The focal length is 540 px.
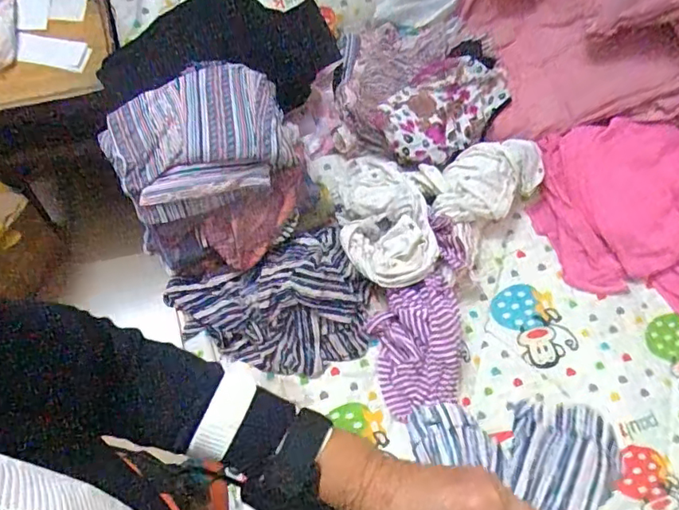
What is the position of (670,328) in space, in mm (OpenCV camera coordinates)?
(543, 124, 965)

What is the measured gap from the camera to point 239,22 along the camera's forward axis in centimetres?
102.4

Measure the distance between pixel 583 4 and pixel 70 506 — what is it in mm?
1113

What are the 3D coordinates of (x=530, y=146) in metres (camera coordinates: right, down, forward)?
(0.316, -0.182, 0.961)

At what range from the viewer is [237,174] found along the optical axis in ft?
2.483

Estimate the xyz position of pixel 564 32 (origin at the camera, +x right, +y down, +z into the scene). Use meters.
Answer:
(0.405, -0.406, 1.059)

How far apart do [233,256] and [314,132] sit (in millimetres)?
305

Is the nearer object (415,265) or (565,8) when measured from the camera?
(415,265)

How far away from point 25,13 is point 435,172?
30.07 inches

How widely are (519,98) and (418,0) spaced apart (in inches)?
11.25

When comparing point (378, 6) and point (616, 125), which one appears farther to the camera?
point (378, 6)

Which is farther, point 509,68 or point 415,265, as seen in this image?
point 509,68

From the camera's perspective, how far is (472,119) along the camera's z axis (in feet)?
3.346

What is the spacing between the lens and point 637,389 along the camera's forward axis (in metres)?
0.929

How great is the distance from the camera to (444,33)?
1.109m

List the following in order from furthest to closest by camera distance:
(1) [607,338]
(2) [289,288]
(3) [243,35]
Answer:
(3) [243,35] → (1) [607,338] → (2) [289,288]

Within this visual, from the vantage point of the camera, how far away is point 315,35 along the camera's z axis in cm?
113.9

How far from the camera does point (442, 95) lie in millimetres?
1011

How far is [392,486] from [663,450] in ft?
2.510

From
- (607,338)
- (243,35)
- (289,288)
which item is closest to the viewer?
(289,288)

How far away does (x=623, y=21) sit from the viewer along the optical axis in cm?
92.1

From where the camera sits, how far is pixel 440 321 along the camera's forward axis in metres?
0.865

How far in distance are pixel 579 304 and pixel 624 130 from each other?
30.6 centimetres
